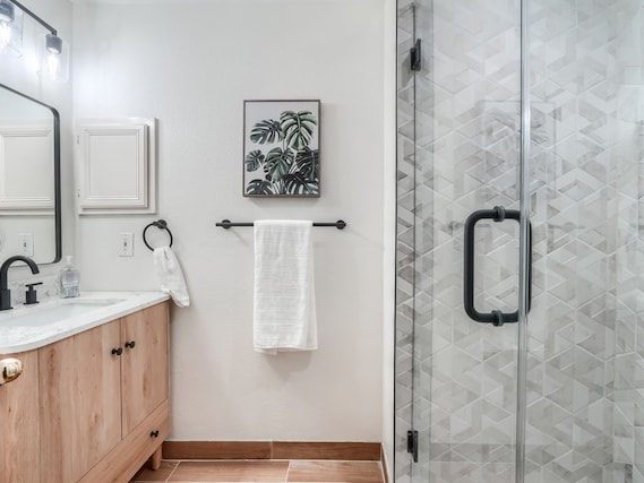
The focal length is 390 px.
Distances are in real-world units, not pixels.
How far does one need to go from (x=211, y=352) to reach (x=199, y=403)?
26 centimetres

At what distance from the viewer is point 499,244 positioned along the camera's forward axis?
1.03m

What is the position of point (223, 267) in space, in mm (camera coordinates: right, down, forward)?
(-498, 132, 1982)

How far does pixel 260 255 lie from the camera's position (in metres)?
1.86

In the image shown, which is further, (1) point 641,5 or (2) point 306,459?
(2) point 306,459

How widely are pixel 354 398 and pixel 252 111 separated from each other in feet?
5.03

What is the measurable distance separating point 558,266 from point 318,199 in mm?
1257

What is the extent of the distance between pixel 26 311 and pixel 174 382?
2.46 ft

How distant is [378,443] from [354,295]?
2.47ft

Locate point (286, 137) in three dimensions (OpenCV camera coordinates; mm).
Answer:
(-172, -516, 1926)

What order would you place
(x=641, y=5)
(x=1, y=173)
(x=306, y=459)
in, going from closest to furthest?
(x=641, y=5), (x=1, y=173), (x=306, y=459)

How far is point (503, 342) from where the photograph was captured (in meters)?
1.02

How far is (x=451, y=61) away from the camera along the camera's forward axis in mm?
1240

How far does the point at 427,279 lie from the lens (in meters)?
1.39

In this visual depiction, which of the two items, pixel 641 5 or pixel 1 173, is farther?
pixel 1 173

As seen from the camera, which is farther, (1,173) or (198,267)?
(198,267)

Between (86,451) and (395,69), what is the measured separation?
180 centimetres

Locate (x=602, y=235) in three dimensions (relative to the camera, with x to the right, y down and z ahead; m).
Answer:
(0.57, -0.01, 0.77)

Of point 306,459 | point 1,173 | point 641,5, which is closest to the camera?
point 641,5

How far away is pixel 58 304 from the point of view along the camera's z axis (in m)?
1.70

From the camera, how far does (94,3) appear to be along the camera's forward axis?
197cm

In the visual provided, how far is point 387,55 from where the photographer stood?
182 centimetres

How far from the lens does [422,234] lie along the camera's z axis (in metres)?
1.42
